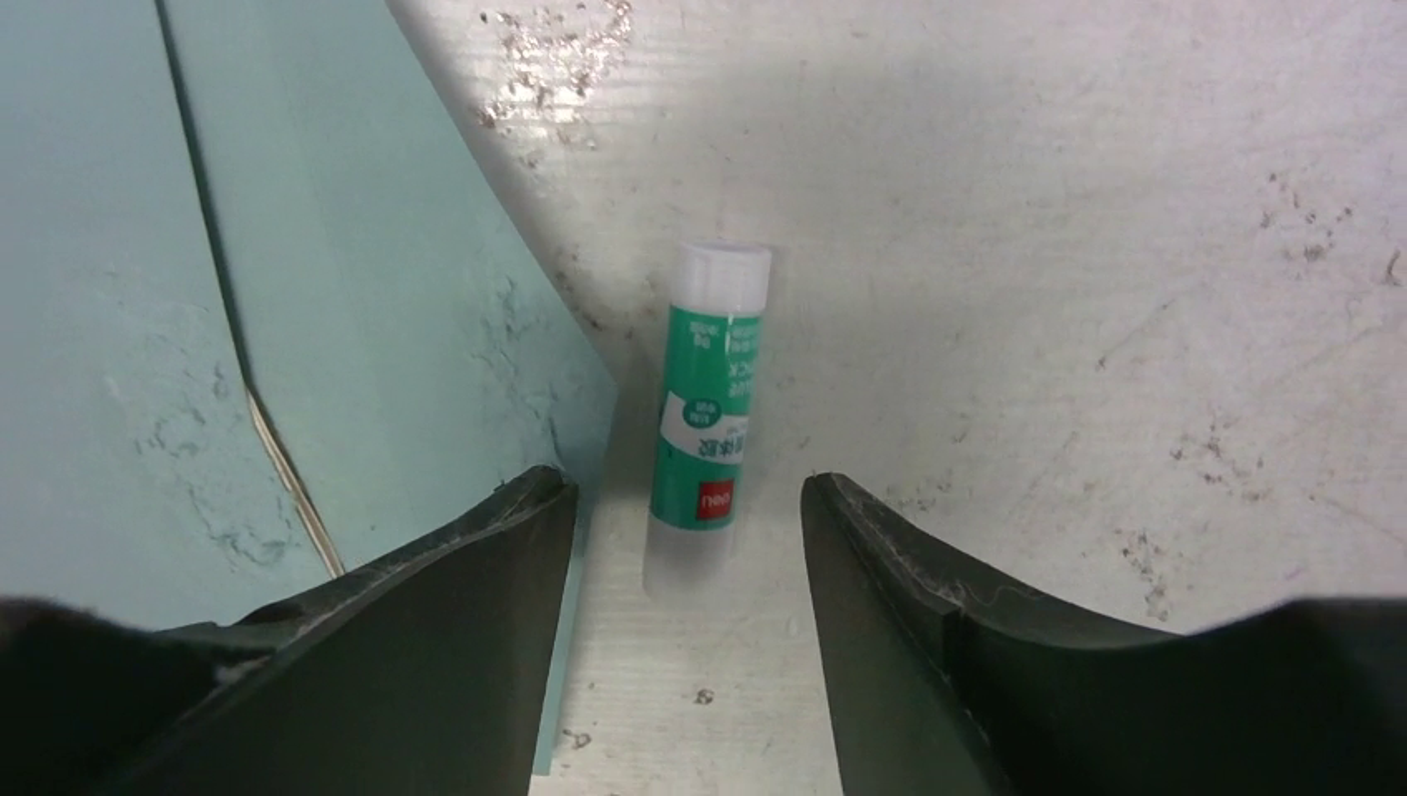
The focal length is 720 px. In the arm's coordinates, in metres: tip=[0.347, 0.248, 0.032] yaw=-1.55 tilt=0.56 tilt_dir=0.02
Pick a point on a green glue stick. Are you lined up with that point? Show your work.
Green glue stick: pixel (725, 269)
Where the gripper would land: (683, 477)
Offset right in the picture ≈ 0.009 m
Offset up in the picture ≈ 0.043 m
Picture right, in the arm's axes = (cos(yaw), sin(yaw)) = (cos(-1.55), sin(-1.55)) = (0.021, -1.000)
Picture up, in the arm's axes = (-sin(yaw), cos(yaw)) = (1.000, 0.021)
Move = offset right × picture right + offset up × picture up = 0.009 × (0.021, -1.000) + 0.043 × (1.000, 0.021) = (0.043, -0.008) m
New position = tip + move = (0.347, 0.248) + (0.043, -0.008) = (0.390, 0.240) m
Distance to move = √(0.043² + (-0.008)²) = 0.044 m
Lined up (within 0.02 m)? 0.044 ≥ 0.02, so no
